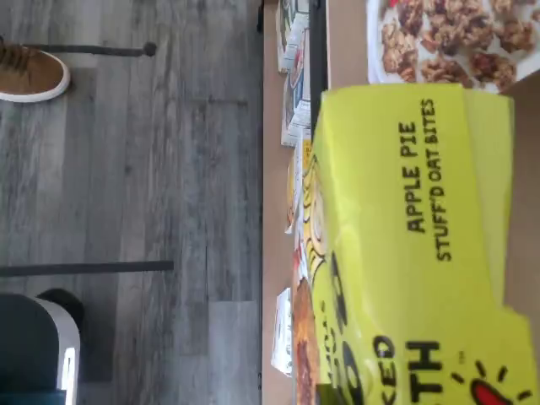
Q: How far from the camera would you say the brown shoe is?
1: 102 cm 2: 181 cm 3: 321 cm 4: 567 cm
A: 1
